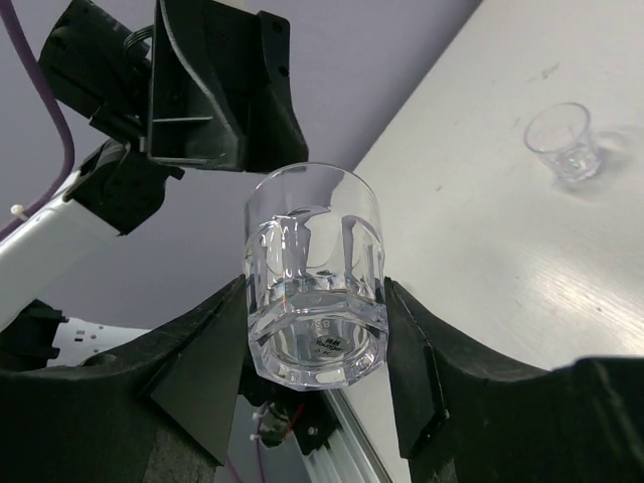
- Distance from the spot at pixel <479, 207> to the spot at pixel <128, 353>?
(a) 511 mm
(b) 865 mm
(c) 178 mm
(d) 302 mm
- (a) 511 mm
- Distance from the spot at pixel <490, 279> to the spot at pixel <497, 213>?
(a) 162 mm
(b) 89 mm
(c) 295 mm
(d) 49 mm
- (b) 89 mm
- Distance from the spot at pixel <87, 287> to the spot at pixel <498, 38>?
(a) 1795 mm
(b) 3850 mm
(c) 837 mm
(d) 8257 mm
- (c) 837 mm
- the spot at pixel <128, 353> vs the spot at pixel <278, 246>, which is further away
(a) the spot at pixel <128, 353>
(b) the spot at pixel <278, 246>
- (b) the spot at pixel <278, 246>
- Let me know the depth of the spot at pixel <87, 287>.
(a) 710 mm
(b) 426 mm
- (a) 710 mm
